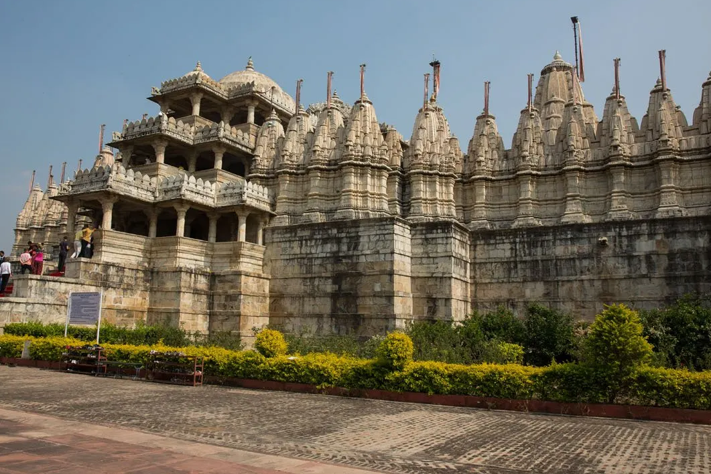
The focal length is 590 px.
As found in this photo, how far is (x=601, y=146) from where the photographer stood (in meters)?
29.8

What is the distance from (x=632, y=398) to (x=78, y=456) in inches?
435

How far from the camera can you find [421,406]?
14.2 meters

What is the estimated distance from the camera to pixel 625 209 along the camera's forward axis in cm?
2816

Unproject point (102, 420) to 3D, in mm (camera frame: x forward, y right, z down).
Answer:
(10755, -4614, 3356)

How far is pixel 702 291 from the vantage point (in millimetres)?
23709

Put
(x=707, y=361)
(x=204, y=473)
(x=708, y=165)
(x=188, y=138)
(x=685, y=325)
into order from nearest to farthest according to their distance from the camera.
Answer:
(x=204, y=473) → (x=707, y=361) → (x=685, y=325) → (x=708, y=165) → (x=188, y=138)

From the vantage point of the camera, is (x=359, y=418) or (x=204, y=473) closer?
(x=204, y=473)

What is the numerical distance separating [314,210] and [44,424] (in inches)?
857

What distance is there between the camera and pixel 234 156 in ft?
118

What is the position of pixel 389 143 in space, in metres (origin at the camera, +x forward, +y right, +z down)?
(32.78, 1.86, -5.22)

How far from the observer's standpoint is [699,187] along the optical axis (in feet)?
90.0

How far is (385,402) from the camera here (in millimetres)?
14547

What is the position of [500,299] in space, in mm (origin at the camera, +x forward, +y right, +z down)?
(27370, 6729, 2896)

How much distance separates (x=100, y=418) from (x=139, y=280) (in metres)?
16.0

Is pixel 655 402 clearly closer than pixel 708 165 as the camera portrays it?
Yes

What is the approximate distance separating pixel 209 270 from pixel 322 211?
6.70 m

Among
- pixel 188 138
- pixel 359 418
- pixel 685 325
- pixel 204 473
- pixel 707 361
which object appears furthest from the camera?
pixel 188 138

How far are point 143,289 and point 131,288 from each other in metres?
0.62

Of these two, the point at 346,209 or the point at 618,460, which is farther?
the point at 346,209

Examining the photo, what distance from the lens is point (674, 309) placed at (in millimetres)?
20813

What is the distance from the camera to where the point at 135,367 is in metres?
17.9

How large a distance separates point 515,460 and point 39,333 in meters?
18.7
